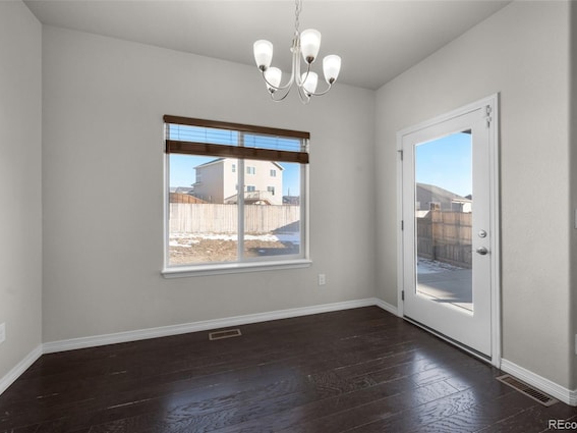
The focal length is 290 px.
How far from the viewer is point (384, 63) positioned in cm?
306

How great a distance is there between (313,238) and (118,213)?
6.69 feet

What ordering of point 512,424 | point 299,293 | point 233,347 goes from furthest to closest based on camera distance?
point 299,293
point 233,347
point 512,424

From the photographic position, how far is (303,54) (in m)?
1.70

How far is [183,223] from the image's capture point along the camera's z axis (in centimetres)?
297

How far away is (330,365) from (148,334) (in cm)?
175

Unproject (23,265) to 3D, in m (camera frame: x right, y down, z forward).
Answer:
(-2.04, 0.38, 2.22)

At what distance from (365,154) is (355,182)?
0.40 metres

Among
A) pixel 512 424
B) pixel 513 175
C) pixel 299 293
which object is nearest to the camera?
pixel 512 424

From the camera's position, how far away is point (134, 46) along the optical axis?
2.70 metres

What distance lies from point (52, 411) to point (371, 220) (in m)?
3.39

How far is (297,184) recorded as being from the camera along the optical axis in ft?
11.2

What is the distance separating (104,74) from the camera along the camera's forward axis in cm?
260

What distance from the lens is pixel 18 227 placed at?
7.07ft

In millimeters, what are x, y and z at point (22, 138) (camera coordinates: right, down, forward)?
(-2027, -598, 2192)

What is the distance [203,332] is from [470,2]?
366 centimetres

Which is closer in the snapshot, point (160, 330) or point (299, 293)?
point (160, 330)

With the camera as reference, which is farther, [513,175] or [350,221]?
[350,221]

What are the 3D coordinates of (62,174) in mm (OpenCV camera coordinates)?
(-1959, -362, 2491)

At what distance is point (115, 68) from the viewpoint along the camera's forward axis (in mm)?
2637

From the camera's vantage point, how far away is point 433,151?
113 inches

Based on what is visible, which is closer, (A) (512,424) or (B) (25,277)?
(A) (512,424)

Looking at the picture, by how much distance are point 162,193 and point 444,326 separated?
300 centimetres
